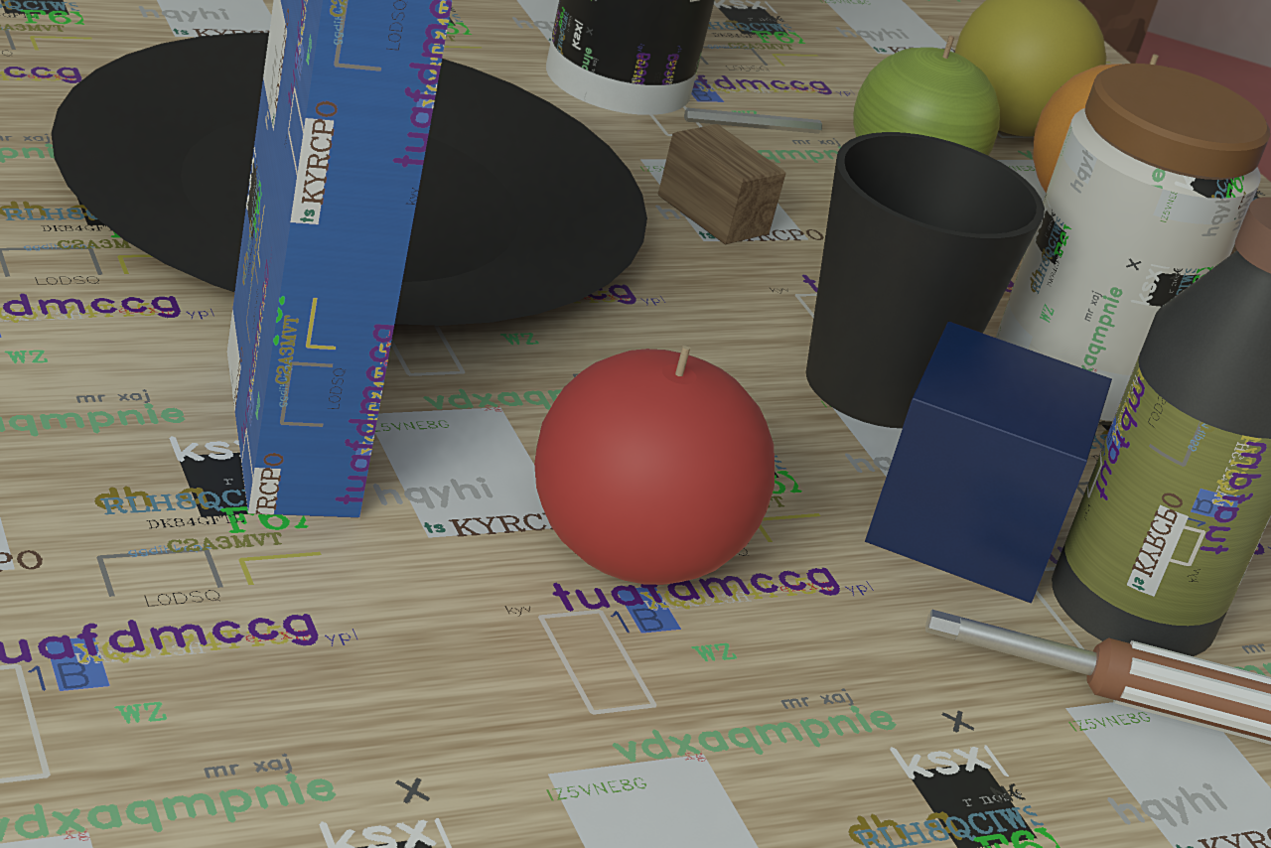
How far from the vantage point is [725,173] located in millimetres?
923

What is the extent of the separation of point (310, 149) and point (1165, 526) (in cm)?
30.0

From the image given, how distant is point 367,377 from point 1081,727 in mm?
252

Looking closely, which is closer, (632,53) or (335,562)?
(335,562)

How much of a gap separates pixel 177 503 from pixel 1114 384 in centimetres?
36.4

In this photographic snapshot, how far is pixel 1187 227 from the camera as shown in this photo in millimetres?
822

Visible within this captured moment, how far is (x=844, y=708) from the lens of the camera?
2.283ft

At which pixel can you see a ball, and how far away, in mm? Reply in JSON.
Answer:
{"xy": [1030, 53], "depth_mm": 1044}

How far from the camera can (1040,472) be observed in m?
0.739

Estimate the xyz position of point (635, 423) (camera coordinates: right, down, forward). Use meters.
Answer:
(0.000, 0.000, 0.686)

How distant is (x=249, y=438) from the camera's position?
2.355 feet

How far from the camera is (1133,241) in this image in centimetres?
82.6

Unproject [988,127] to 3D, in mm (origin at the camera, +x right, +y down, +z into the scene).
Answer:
(157, -132, 992)

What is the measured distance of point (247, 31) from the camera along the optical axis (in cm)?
100.7

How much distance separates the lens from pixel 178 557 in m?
0.688

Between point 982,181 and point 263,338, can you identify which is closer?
point 263,338

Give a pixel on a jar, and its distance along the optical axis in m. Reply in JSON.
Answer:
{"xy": [1133, 215], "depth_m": 0.822}

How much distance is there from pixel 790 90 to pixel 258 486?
0.458 meters

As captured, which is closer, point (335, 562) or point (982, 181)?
point (335, 562)
